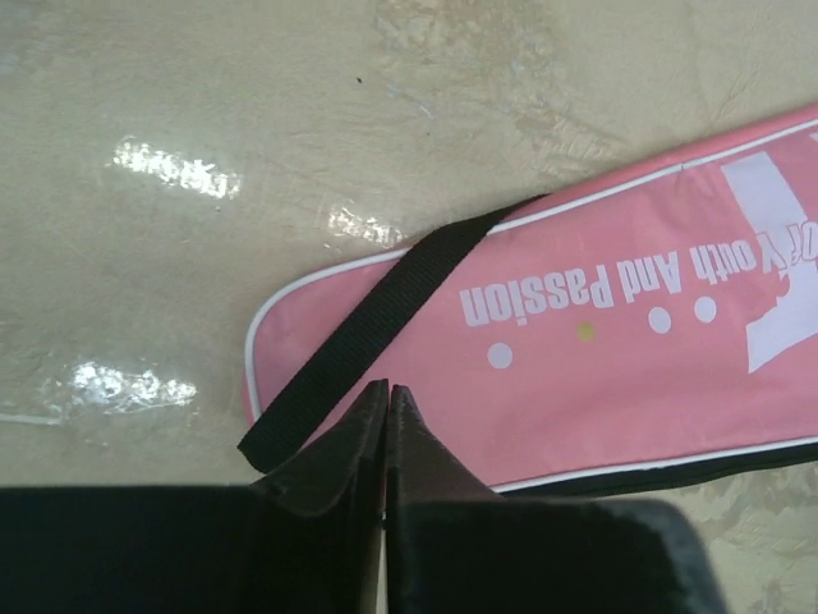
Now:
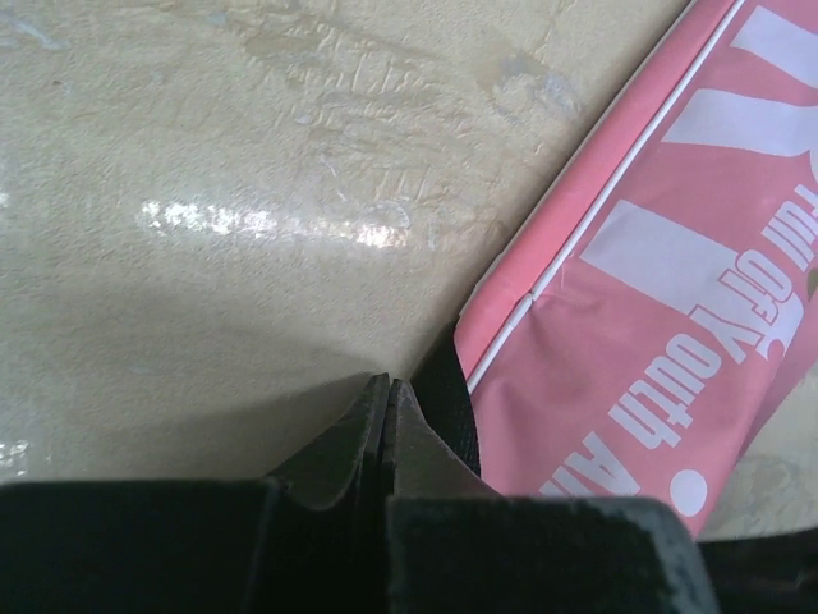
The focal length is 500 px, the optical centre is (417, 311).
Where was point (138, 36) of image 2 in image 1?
[467, 115]
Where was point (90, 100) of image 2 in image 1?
[439, 143]
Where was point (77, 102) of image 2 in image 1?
[433, 144]
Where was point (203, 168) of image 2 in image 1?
[480, 184]
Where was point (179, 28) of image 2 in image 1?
[486, 113]
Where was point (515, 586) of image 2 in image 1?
on the gripper
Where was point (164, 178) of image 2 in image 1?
[461, 186]
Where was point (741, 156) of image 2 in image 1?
out of view
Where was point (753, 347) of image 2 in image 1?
out of view
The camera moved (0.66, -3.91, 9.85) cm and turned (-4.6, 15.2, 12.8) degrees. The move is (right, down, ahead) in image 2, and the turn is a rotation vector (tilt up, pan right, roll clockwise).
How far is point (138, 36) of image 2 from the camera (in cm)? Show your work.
In image 1: (467, 115)
Lens distortion: small
With the camera's turn undone = (467, 115) rotated by (4.6, -15.2, -12.8) degrees = (281, 71)
Disparity in x = 281 - 138 = 143 px
Pixels from centre = 281 - 417 = -136 px
Depth = (focal length · move right - pixels from centre · move ahead) / disparity = (500 · 0.66 - (-136) · 9.85) / 143 = (330 - (-1339.6)) / 143 = 1669.6 / 143 = 11.7 cm
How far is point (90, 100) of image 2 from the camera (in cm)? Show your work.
In image 1: (439, 143)
Lens distortion: small
With the camera's turn undone = (439, 143) rotated by (4.6, -15.2, -12.8) degrees = (258, 105)
Disparity in x = 258 - 90 = 168 px
Pixels from centre = 258 - 417 = -159 px
Depth = (focal length · move right - pixels from centre · move ahead) / disparity = (500 · 0.66 - (-159) · 9.85) / 168 = (330 - (-1566.15)) / 168 = 1896.15 / 168 = 11.3 cm
